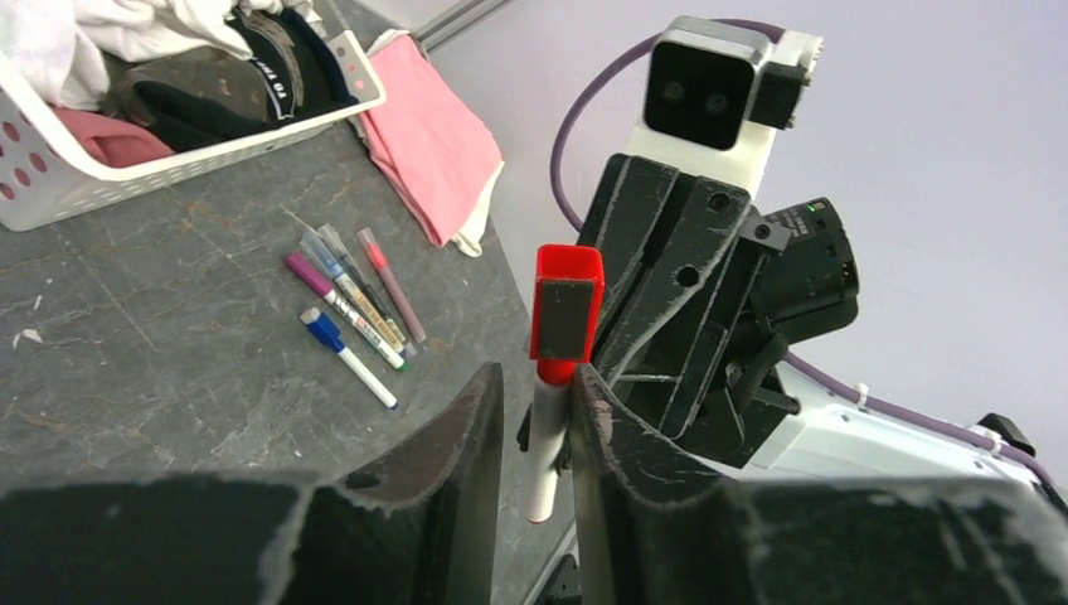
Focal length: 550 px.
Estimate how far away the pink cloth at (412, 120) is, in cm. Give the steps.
Actual span ≈ 19.7 cm
Edges: (370, 61), (474, 205)
Span in pixels = √((474 - 370)² + (205 - 61)²) = 178 px
Depth = focal length · actual span / span in pixels = 550 · 19.7 / 178 = 60.9 cm
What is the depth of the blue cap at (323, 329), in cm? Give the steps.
Actual span ≈ 4.1 cm
Edges: (306, 311), (343, 349)
Span in pixels = √((343 - 306)² + (349 - 311)²) = 53 px
Depth = focal length · actual span / span in pixels = 550 · 4.1 / 53 = 42.5 cm
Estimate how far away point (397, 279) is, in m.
0.539
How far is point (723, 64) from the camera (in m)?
0.200
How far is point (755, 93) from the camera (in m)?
0.206
